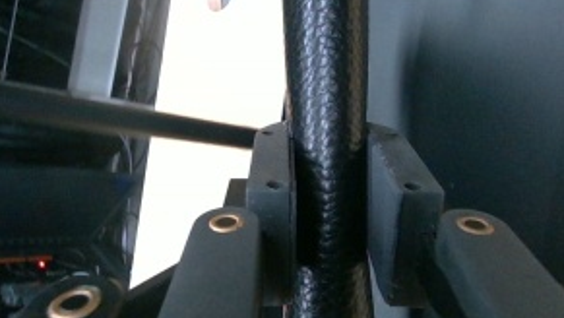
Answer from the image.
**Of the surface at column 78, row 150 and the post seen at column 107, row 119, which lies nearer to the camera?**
the post seen at column 107, row 119

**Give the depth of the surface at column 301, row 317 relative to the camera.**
roughly 9.4 centimeters

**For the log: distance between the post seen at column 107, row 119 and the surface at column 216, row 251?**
roughly 11.2 centimeters

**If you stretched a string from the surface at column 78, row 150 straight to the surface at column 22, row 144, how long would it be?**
roughly 17.1 centimeters

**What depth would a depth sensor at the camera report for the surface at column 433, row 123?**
roughly 19.7 centimeters

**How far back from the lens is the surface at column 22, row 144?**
roughly 138.6 centimeters

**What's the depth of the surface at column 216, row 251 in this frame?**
roughly 6.6 centimeters

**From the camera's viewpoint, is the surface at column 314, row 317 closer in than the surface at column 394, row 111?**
yes

